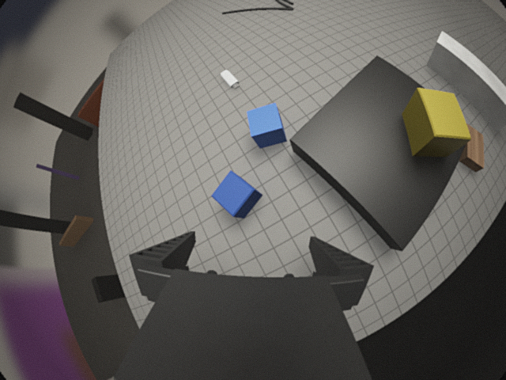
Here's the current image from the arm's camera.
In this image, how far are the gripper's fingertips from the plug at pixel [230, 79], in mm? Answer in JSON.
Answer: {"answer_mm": 212}
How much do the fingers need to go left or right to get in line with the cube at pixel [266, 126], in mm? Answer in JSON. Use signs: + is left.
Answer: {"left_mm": -12}
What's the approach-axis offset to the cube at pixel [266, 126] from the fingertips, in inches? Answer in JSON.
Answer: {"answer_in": 2.2}
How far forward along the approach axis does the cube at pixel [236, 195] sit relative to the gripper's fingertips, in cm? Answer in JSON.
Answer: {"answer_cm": 3.4}
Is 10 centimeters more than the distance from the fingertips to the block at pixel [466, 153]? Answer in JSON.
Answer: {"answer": false}
